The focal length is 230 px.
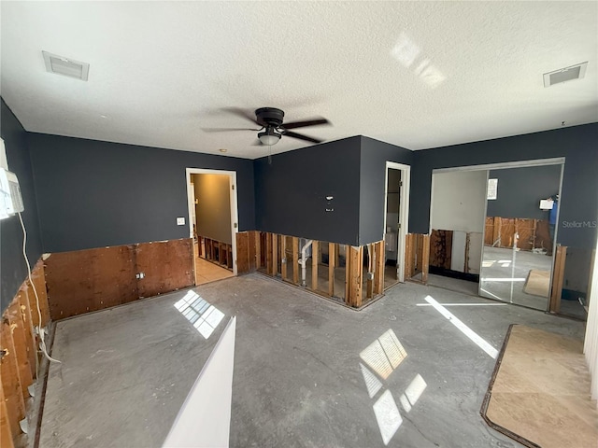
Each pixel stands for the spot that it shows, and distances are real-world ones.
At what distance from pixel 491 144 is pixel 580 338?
2643 millimetres

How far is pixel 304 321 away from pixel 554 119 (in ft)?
12.5

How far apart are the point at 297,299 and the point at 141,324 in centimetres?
216

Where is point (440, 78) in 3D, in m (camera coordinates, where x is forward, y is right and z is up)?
(1.75, 1.07, 1.10)

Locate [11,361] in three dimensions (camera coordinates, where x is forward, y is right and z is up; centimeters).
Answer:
(160, -198, -95)

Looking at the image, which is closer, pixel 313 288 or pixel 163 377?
pixel 163 377

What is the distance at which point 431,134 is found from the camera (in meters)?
3.25

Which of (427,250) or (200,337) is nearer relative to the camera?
(200,337)

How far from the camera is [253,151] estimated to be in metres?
4.26

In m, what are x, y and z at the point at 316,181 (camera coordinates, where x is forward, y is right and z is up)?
(3.84, 0.29, 0.71)

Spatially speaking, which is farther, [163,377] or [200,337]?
[200,337]

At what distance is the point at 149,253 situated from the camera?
3.87 metres

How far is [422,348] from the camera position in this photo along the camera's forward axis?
246 centimetres

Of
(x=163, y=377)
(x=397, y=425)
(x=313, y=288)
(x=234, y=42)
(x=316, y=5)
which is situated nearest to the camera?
(x=316, y=5)

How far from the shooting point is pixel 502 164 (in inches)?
134

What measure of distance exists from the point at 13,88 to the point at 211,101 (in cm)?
147

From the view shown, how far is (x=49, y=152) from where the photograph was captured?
10.1 feet

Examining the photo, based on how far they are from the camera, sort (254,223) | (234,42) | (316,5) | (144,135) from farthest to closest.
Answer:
1. (254,223)
2. (144,135)
3. (234,42)
4. (316,5)

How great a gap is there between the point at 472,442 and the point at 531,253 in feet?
11.4

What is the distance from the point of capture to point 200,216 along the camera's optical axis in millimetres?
6277

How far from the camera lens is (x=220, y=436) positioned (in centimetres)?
96

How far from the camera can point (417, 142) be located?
3664mm

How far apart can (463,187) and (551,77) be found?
2.87m
